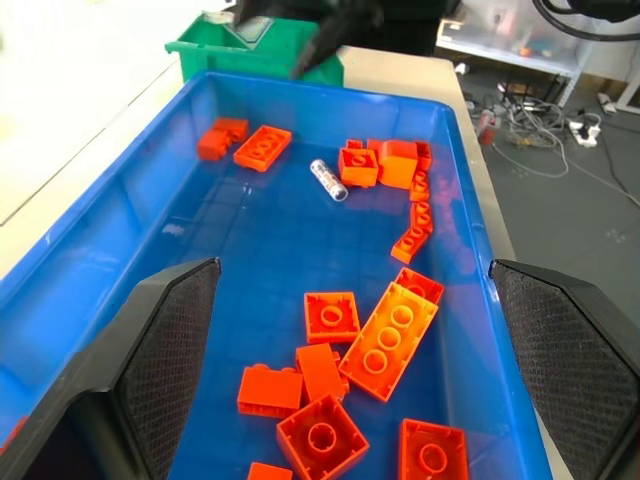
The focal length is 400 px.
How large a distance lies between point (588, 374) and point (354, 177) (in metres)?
0.27

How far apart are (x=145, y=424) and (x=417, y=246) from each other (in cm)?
23.2

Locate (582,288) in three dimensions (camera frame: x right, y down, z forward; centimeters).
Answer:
(5.1, 0.9, 7.6)

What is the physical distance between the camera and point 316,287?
0.25m

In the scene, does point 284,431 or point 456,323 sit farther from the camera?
point 456,323

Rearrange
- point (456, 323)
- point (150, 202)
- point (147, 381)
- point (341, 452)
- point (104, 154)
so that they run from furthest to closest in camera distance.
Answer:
1. point (104, 154)
2. point (150, 202)
3. point (456, 323)
4. point (341, 452)
5. point (147, 381)

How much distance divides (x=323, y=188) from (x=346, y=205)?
2.7 cm

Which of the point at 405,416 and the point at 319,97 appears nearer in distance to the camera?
the point at 405,416

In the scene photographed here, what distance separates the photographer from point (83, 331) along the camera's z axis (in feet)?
0.68

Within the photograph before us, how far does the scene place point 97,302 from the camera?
21.8 centimetres

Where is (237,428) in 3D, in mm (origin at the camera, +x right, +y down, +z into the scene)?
(-39, 87, 184)

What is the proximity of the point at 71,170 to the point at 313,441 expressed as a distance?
0.943 ft

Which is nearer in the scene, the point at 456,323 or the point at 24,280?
the point at 24,280

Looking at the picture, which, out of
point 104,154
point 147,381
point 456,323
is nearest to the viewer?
point 147,381

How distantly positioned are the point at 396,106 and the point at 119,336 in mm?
332

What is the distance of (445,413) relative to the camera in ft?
0.65

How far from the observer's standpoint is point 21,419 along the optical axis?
0.566 feet

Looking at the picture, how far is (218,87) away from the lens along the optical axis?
35.0 cm

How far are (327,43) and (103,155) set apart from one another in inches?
8.29

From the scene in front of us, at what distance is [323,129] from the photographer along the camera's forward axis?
364 millimetres

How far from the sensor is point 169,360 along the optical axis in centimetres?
7.0

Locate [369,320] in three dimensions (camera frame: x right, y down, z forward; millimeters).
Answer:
(26, 41, 211)

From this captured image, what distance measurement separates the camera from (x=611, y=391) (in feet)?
0.20
